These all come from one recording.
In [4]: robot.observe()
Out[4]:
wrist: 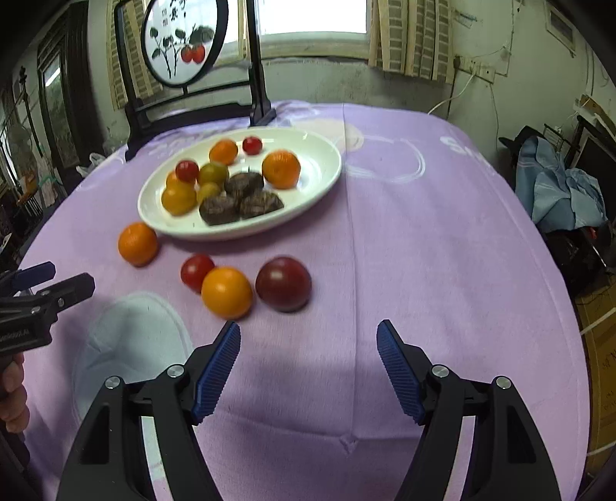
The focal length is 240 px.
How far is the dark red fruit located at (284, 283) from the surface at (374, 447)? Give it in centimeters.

Approx. 12.3 cm.

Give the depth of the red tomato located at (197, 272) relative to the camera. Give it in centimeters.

Approx. 17.4 cm.

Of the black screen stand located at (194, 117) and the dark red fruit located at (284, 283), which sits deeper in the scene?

The black screen stand.

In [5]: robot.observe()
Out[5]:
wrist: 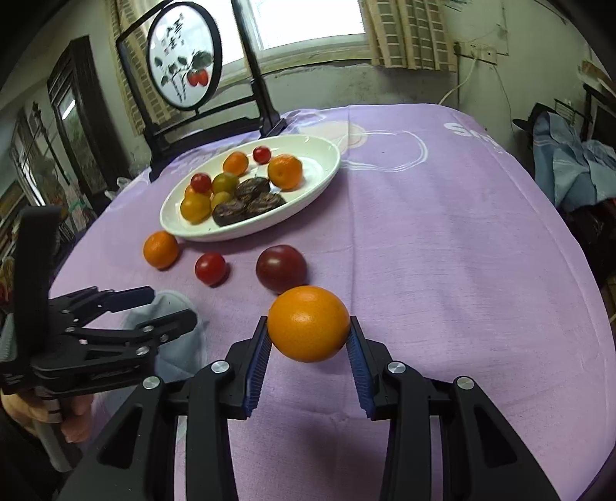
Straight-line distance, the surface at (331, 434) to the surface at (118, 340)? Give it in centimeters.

Approx. 13.7 cm.

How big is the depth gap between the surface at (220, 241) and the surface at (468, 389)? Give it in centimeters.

Approx. 19.8 cm.

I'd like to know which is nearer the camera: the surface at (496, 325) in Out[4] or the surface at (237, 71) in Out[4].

The surface at (496, 325) in Out[4].

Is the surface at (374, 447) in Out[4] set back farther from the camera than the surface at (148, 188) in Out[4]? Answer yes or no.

No.

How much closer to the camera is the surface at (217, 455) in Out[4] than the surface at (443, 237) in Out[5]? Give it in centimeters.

8.0 cm.

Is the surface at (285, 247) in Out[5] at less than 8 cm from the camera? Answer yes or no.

No.

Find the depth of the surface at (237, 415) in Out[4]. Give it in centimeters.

Approx. 12.5 cm.

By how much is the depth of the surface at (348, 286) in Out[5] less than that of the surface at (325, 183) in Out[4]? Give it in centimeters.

5.3 cm.

